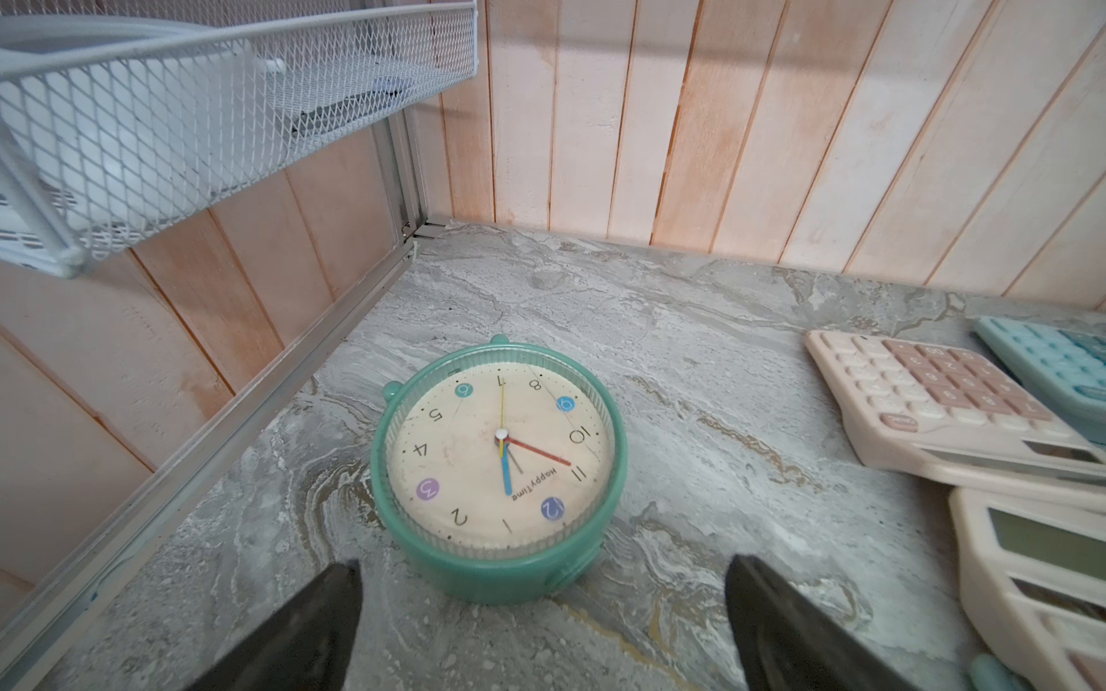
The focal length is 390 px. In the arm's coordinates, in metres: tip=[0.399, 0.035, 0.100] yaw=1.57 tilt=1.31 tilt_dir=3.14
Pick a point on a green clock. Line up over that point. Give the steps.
Green clock: at (500, 467)
Going straight down, the gripper lands at: (539, 666)
Gap right in the image ≈ -0.018 m
Gap up in the image ≈ 0.060 m
Image right, in the arm's axes = (cos(yaw), sin(yaw)) = (cos(1.57), sin(1.57)) = (0.001, 1.000)
Image up, in the arm's axes = (-sin(yaw), cos(yaw)) = (-1.000, 0.001)
Move = gap right × image right + gap up × image up = -0.018 × (0.001, 1.000) + 0.060 × (-1.000, 0.001) = (-0.060, -0.018) m
Goal = tip + move = (0.399, 0.035) + (-0.060, -0.018) = (0.339, 0.017) m
Length of the move = √((-0.060)² + (-0.018)²) = 0.063 m
Lined up before the move (within 0.02 m)? 0.063 ≥ 0.02, so no
